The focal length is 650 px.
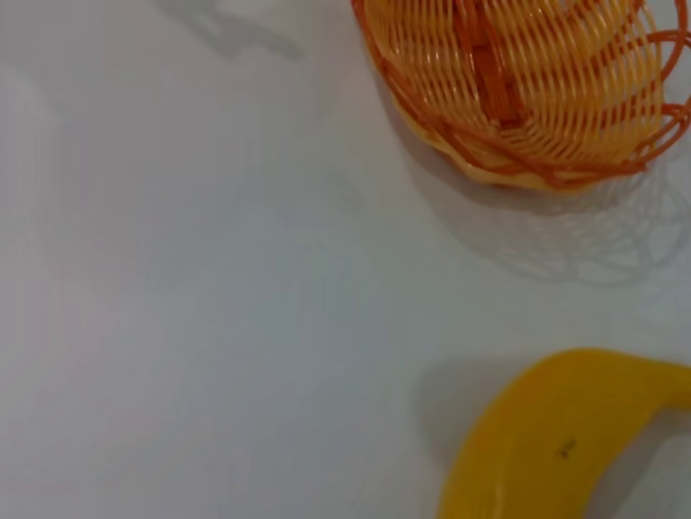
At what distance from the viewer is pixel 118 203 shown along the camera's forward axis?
0.804 ft

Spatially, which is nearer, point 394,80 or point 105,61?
point 394,80

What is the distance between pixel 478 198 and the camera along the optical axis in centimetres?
25.2

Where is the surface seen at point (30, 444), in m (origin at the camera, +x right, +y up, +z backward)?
(-0.099, -0.057, -0.204)

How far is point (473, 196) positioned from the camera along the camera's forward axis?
0.252 m

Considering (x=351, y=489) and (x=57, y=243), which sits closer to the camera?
(x=351, y=489)

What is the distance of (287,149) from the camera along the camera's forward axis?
25.9 centimetres

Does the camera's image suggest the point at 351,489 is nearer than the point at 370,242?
Yes

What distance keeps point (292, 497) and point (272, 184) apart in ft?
0.376

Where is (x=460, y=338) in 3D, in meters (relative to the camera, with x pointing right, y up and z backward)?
(0.037, -0.027, -0.225)

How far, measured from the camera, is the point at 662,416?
21.6 centimetres

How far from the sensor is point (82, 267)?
23.2 cm

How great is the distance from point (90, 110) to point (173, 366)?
0.378 feet

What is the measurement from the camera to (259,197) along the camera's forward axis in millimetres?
249

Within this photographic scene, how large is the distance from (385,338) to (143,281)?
8.8cm

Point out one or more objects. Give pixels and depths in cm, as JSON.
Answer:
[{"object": "basket", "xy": [518, 88], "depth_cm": 27.2}, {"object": "banana", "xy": [561, 443], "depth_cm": 18.1}]

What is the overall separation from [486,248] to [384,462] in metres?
0.087

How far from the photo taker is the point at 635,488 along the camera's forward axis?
20.5 centimetres
